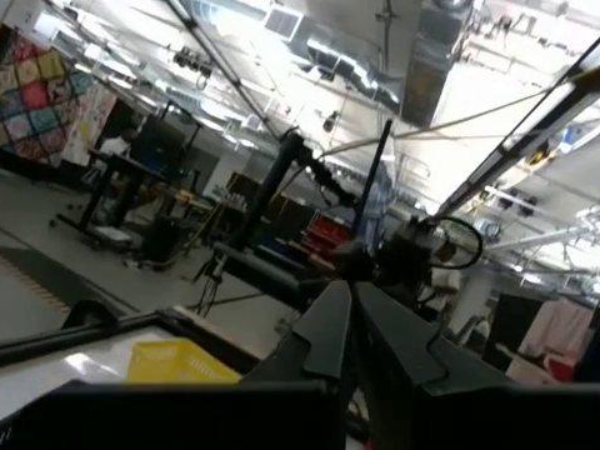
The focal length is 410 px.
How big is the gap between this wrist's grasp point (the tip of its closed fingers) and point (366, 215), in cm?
103.8

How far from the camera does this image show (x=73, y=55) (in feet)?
16.612

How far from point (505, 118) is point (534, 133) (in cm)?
80.7

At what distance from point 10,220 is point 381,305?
452.0 cm

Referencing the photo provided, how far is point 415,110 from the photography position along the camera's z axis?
390.6 centimetres

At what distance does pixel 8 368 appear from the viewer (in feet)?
1.507

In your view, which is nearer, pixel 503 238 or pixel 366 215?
pixel 366 215

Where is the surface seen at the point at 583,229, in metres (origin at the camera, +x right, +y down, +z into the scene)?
(3.087, 0.047, 4.256)

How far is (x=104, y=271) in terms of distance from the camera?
361.9cm

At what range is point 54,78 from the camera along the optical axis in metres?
5.031

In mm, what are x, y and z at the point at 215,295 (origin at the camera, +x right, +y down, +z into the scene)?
(-265, 224, 1291)

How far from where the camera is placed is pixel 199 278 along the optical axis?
4803mm

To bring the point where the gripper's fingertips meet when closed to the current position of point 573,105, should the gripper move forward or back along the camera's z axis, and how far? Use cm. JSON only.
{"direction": "forward", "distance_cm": 223.4}

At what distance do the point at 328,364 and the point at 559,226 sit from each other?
527.4 centimetres

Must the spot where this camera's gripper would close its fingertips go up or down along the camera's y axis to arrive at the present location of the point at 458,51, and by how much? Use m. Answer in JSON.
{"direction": "up", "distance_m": 1.325}

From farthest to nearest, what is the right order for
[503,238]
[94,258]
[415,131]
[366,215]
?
[503,238] → [415,131] → [94,258] → [366,215]

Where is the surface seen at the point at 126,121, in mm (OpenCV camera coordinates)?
(-2186, -1305, 5208)

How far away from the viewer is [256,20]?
3.879 metres

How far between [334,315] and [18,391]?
0.484 m

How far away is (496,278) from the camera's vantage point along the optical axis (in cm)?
465.9

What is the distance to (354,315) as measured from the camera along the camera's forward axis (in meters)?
0.089

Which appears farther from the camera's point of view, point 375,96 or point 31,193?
point 31,193

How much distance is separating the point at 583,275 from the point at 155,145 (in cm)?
487.8

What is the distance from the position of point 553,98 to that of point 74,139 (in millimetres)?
5233

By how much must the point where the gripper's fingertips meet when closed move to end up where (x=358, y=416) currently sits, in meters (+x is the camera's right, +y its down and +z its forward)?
(0.093, 0.333, 0.625)

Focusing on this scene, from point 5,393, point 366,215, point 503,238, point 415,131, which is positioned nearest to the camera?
point 5,393
